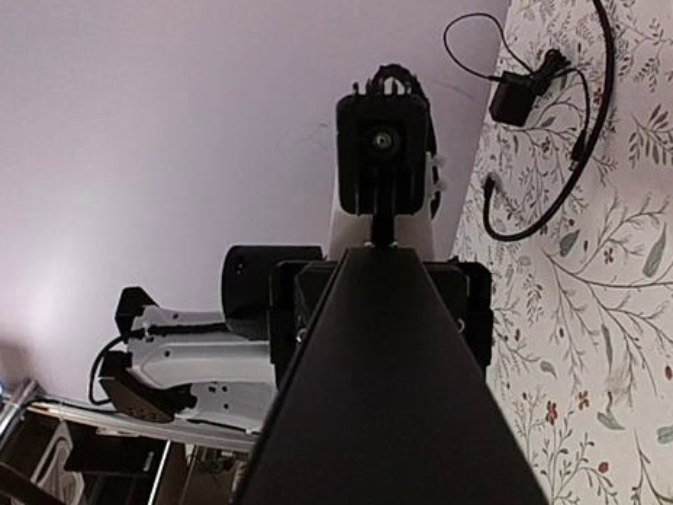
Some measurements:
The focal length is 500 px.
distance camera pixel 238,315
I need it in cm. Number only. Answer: 29.8
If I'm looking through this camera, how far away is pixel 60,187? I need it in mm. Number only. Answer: 690
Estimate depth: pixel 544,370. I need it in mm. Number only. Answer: 374
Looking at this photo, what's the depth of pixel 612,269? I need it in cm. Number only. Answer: 29.9
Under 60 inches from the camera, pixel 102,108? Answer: Yes
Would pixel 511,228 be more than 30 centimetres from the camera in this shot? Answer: Yes
